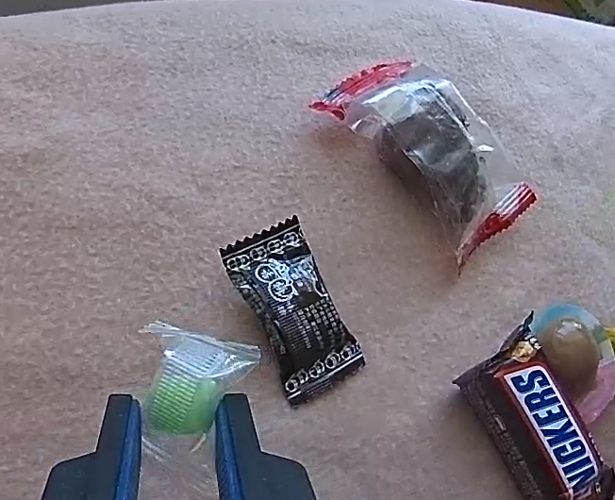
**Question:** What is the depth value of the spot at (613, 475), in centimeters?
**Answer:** 17.9cm from the camera.

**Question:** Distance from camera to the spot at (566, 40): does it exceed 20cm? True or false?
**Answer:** True

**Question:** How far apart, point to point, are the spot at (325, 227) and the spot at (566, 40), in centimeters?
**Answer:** That's roughly 22.5cm.

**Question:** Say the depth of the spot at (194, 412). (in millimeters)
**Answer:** That's 112mm.

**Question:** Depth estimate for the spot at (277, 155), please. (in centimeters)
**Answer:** 20.4cm or so.

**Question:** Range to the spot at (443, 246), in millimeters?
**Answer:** Its depth is about 209mm.

